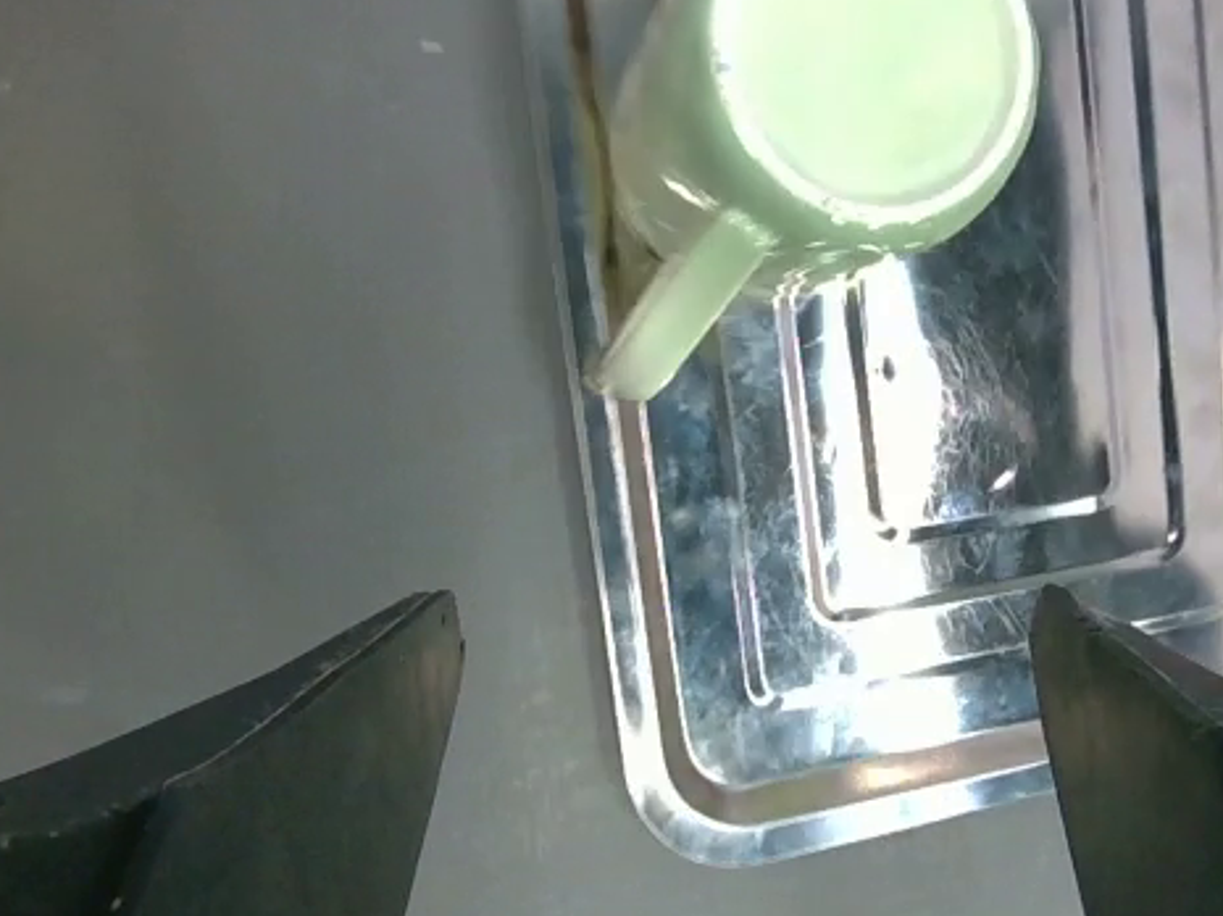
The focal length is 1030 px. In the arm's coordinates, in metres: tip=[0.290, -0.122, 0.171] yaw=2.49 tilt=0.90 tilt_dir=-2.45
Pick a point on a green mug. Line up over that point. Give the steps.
Green mug: pixel (829, 101)
Where the gripper would land: (609, 552)
Error right in the image ≈ 0.034 m
Error up in the image ≈ 0.096 m
Image right, in the arm's axes = (cos(yaw), sin(yaw)) = (cos(2.49), sin(2.49)) = (-0.795, 0.606)
Image up, in the arm's axes = (-sin(yaw), cos(yaw)) = (-0.606, -0.795)
Move = error right × image right + error up × image up = 0.034 × (-0.795, 0.606) + 0.096 × (-0.606, -0.795) = (-0.085, -0.056) m
Target = tip + move = (0.290, -0.122) + (-0.085, -0.056) = (0.205, -0.178) m
Distance to move = √((-0.085)² + (-0.056)²) = 0.102 m
Already lined up (within 0.02 m)? 0.102 ≥ 0.02, so no
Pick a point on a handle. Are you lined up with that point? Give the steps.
Handle: pixel (700, 280)
Where the gripper would land: (609, 552)
Error right in the image ≈ 0.012 m
Error up in the image ≈ 0.065 m
Image right, in the arm's axes = (cos(yaw), sin(yaw)) = (cos(2.49), sin(2.49)) = (-0.795, 0.606)
Image up, in the arm's axes = (-sin(yaw), cos(yaw)) = (-0.606, -0.795)
Move = error right × image right + error up × image up = 0.012 × (-0.795, 0.606) + 0.065 × (-0.606, -0.795) = (-0.049, -0.044) m
Target = tip + move = (0.290, -0.122) + (-0.049, -0.044) = (0.241, -0.166) m
Distance to move = √((-0.049)² + (-0.044)²) = 0.066 m
Lined up (within 0.02 m)? 0.066 ≥ 0.02, so no
